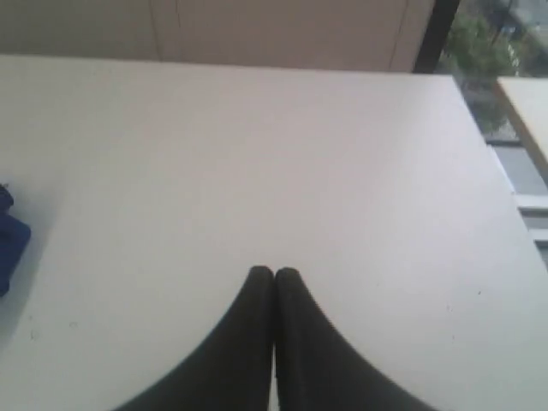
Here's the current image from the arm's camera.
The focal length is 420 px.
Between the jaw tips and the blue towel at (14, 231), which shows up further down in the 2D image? The jaw tips are further down in the 2D image.
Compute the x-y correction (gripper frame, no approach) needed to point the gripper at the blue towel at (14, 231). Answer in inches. It's 9.5 inches left and 4.3 inches down.
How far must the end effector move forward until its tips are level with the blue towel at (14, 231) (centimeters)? 26.4 centimeters forward.
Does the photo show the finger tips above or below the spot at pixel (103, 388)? In the photo, the finger tips are above the spot at pixel (103, 388).
